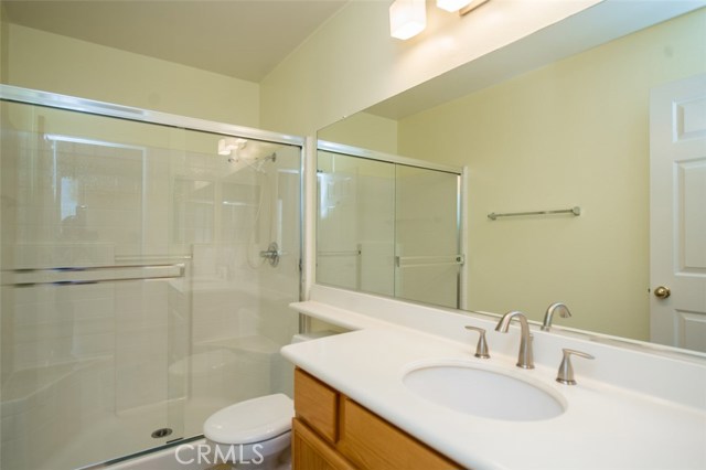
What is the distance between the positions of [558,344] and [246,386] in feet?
6.18

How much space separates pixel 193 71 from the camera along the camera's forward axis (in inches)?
107

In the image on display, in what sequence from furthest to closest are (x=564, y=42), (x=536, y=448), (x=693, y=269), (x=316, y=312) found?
(x=316, y=312)
(x=564, y=42)
(x=693, y=269)
(x=536, y=448)

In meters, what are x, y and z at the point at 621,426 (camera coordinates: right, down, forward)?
(0.52, 0.37, 0.66)

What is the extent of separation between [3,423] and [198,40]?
239cm

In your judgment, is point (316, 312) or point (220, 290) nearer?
point (316, 312)

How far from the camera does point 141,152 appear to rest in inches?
78.8

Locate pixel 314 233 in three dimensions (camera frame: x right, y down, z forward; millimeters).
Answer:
(-241, -10, 2137)

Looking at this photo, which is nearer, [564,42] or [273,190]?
[564,42]

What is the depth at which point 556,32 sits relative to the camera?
1.00 meters

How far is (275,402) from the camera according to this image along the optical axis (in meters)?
1.61

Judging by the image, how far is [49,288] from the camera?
1794mm

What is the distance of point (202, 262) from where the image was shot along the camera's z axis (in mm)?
2111

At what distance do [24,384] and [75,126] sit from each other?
4.36 ft

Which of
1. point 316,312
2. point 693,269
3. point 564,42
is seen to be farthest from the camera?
point 316,312

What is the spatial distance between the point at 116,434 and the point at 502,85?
8.20 feet

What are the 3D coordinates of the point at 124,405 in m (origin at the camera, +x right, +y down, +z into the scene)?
(-1.31, 0.98, 1.94)

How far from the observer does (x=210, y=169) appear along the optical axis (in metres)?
2.10

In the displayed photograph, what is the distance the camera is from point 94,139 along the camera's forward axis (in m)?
1.85

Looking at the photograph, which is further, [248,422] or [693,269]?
[248,422]

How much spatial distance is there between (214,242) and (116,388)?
0.99 metres

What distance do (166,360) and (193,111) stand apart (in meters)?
1.90

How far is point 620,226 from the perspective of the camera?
90 centimetres
